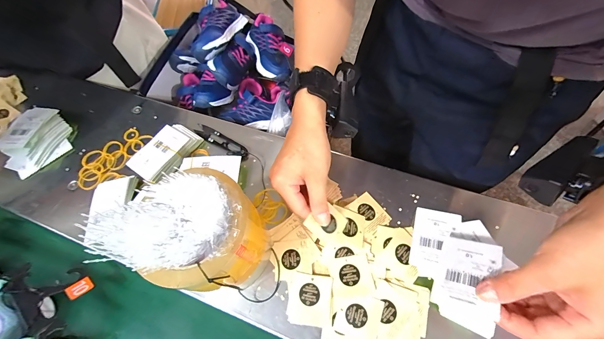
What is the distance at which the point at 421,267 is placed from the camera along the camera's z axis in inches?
11.59

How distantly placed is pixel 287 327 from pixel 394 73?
0.407m

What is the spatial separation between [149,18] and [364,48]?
436 millimetres

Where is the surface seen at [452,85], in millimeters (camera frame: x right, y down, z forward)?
(213, -119, 384)

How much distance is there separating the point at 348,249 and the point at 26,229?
1.579 ft

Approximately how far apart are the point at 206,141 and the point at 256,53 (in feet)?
0.780

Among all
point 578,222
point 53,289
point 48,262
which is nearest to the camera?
point 578,222

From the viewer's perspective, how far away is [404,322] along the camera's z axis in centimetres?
28.0

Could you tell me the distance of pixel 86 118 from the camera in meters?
0.466

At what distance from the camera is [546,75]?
31.4cm

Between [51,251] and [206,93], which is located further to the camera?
[206,93]

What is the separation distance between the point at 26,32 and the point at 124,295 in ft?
1.788

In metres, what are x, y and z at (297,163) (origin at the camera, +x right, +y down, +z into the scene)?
(-0.005, -0.006, 0.277)

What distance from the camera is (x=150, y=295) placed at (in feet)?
1.080

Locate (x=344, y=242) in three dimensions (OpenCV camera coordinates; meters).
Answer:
(0.050, 0.087, 0.320)

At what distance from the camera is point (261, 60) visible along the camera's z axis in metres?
0.526

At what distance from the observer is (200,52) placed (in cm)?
49.2

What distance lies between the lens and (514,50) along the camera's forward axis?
1.022ft

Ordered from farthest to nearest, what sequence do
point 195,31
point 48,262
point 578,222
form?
point 195,31 > point 48,262 > point 578,222

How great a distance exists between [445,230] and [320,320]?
17.5 cm

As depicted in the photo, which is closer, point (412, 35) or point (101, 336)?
point (101, 336)

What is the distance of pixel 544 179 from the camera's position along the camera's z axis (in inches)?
9.39

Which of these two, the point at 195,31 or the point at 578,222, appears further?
the point at 195,31
